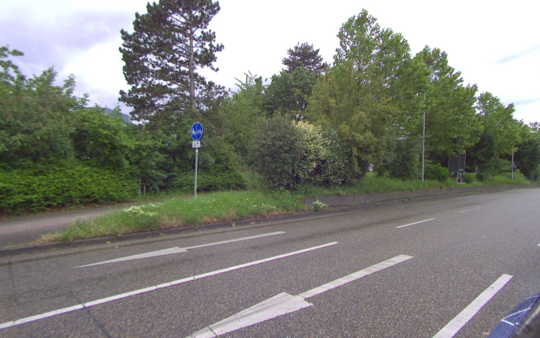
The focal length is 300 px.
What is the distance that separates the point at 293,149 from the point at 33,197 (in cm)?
920

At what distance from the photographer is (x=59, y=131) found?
10608 mm

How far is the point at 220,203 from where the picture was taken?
966 centimetres

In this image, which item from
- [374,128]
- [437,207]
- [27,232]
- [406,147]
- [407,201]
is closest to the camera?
[27,232]

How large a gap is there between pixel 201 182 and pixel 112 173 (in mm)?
5682

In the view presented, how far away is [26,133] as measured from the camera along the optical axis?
10170 mm

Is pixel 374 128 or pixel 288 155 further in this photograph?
pixel 374 128

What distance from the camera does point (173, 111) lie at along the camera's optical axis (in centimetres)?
1925

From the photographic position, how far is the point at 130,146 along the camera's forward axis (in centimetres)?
1292

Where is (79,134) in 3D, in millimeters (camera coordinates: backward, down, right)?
(-12783, -1412, -8079)

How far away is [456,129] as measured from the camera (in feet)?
83.0

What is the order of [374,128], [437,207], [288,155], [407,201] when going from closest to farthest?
1. [288,155]
2. [437,207]
3. [374,128]
4. [407,201]

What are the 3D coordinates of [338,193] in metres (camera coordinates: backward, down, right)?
(-13.65, 1.03, 3.10)

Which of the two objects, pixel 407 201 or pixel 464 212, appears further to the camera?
pixel 407 201

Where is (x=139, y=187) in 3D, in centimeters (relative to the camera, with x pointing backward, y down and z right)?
(-1585, 93, -682)

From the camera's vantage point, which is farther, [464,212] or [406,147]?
[406,147]

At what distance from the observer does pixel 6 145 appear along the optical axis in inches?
391

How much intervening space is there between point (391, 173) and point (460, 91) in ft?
28.8

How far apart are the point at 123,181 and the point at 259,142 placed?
672 cm

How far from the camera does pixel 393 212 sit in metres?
12.3

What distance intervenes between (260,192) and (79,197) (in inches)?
285

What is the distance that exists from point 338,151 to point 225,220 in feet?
23.4

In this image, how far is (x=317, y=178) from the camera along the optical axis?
43.8 feet
